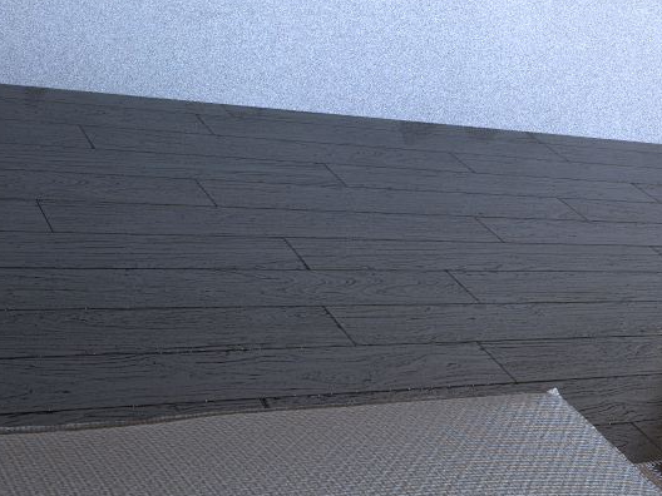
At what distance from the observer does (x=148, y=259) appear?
84.8 inches

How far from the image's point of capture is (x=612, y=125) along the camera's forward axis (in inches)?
148

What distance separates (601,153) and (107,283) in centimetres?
206

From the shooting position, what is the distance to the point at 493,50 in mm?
3438

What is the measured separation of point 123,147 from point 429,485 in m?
1.85

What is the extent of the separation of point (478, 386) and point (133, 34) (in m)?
1.49

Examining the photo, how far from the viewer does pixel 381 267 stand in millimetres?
2360

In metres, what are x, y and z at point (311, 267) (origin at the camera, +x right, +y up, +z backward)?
(-0.04, -0.04, -2.28)

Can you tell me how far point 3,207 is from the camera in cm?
223

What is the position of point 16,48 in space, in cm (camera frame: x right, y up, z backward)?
(-77, 49, -287)

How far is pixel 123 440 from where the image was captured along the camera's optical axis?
0.98 meters

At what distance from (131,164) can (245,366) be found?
87 centimetres

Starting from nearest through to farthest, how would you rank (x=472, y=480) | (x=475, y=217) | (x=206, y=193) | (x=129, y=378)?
(x=472, y=480), (x=129, y=378), (x=206, y=193), (x=475, y=217)

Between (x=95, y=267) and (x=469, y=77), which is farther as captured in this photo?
(x=469, y=77)

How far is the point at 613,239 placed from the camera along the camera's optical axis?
285 centimetres

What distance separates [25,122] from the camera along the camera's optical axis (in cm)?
268

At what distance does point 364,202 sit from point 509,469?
1.69 meters

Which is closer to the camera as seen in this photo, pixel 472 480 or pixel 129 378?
pixel 472 480

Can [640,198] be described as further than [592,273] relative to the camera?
Yes

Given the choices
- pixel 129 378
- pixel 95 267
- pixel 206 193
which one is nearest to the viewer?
pixel 129 378

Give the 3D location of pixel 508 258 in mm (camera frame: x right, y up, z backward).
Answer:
(413, -24, -2567)

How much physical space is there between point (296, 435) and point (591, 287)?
161cm

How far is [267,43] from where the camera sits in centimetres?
313
